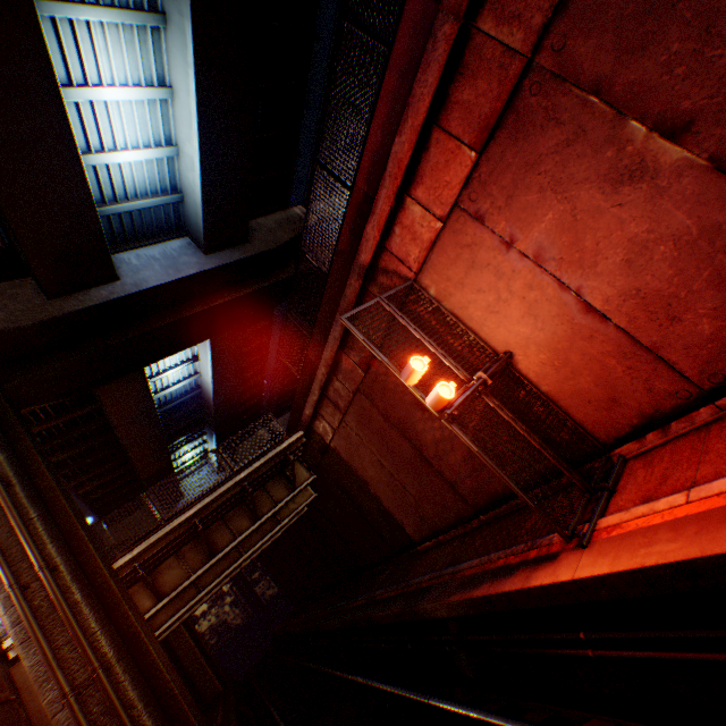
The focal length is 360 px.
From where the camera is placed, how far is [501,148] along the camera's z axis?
210 inches

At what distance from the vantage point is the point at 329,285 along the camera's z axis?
9805mm

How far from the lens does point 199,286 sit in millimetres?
14859

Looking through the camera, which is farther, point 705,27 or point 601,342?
point 601,342

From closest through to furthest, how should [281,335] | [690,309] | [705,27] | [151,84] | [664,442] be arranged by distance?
[705,27]
[690,309]
[664,442]
[151,84]
[281,335]

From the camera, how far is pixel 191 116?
11.2m

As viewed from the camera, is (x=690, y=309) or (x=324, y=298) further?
(x=324, y=298)

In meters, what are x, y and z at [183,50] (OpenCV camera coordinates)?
(-4.99, -8.67, 10.07)

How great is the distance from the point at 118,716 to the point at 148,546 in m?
4.38

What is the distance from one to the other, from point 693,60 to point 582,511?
5.59 metres

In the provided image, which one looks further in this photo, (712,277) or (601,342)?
(601,342)

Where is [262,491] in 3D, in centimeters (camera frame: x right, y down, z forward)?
(-409, 525, 1480)

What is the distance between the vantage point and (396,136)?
617cm

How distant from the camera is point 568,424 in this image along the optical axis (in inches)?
260

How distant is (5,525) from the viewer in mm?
8711

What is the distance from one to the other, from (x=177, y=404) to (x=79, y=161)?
17.5 meters

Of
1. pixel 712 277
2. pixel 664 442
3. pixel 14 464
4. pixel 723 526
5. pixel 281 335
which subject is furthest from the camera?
pixel 281 335

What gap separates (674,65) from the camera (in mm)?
3877

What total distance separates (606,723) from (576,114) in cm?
724

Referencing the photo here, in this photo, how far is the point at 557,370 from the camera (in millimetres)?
6285

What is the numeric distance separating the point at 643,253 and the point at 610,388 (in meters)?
2.15

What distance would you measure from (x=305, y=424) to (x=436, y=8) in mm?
12033

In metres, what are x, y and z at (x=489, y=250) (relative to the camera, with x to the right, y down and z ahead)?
(2.15, -1.92, 6.17)
